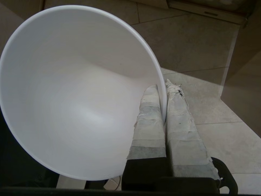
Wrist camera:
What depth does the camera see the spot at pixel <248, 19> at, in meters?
0.769 m
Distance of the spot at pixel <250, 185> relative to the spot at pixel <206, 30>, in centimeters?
100.5 cm
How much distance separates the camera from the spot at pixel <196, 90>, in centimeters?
105.7 cm
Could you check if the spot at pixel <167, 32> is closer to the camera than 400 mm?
no
